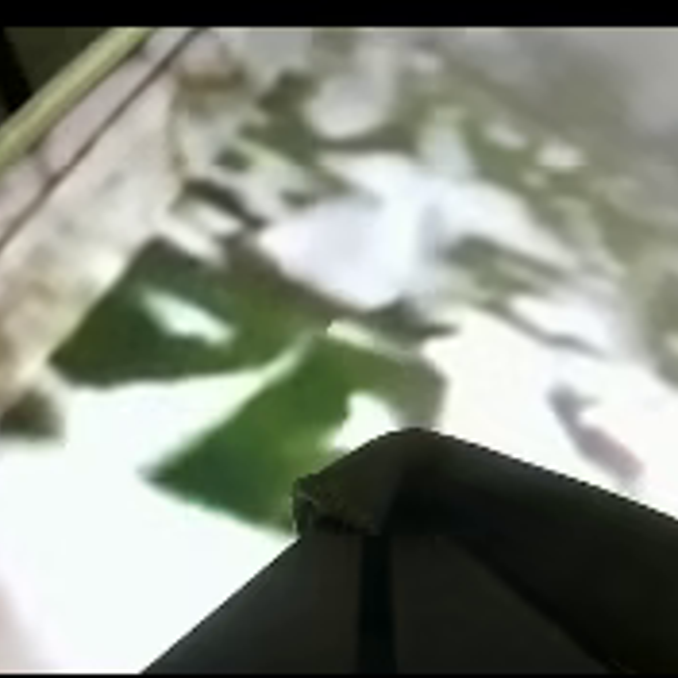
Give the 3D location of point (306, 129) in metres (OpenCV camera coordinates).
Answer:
(-0.018, -0.118, 0.526)

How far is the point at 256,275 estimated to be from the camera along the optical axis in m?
0.485

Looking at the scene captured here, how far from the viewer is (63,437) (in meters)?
0.446

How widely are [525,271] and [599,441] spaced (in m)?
0.098

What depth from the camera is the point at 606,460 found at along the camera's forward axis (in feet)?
1.424

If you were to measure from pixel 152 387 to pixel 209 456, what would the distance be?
0.047m

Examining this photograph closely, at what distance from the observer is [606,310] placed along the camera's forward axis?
47.1cm

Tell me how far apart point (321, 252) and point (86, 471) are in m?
0.164

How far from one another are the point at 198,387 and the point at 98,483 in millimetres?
66

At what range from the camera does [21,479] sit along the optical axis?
437mm

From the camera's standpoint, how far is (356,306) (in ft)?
1.559

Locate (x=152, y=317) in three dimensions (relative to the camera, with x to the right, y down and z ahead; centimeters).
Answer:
(-9.5, -1.1, 47.4)

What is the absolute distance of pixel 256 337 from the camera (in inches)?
18.44

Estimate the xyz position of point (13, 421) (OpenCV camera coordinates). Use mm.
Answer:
(-158, 40, 450)

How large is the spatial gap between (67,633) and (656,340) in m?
0.312

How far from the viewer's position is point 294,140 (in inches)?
20.56

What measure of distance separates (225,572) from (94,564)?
6.0cm

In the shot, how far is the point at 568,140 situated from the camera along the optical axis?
51.5 centimetres
